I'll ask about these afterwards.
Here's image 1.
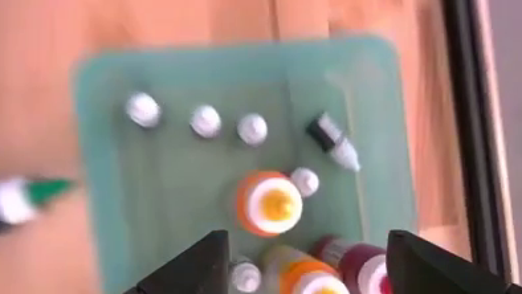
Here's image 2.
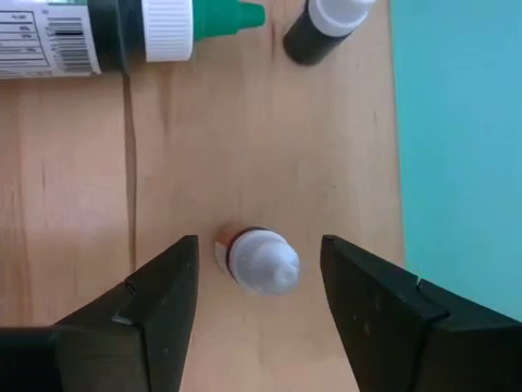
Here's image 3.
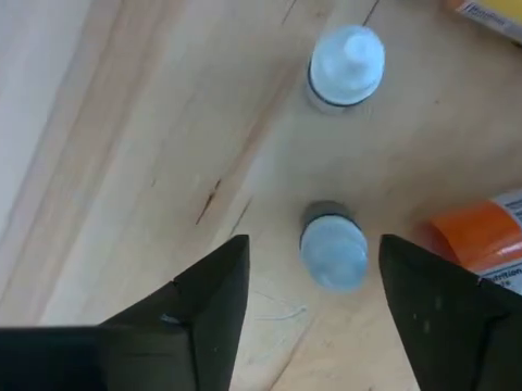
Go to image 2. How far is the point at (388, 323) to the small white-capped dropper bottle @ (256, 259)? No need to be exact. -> 40mm.
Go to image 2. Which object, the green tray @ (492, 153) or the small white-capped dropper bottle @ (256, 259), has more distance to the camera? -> The green tray.
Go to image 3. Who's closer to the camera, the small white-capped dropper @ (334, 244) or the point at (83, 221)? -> The small white-capped dropper @ (334, 244).
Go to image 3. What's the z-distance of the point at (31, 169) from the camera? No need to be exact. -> 131mm.
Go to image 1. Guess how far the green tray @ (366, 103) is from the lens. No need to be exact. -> 321mm.
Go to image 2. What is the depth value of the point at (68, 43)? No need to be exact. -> 90mm.
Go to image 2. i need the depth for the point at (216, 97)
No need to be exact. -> 130mm.
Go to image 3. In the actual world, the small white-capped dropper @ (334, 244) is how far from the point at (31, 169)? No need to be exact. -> 111mm.
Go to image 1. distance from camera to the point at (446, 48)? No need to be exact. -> 336mm.
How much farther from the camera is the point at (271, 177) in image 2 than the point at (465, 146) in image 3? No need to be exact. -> 23mm.
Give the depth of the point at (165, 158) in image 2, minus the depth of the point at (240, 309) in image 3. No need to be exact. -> 35mm.
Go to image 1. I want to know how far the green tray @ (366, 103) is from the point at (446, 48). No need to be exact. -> 82mm.
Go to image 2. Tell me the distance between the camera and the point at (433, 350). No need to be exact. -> 63mm.
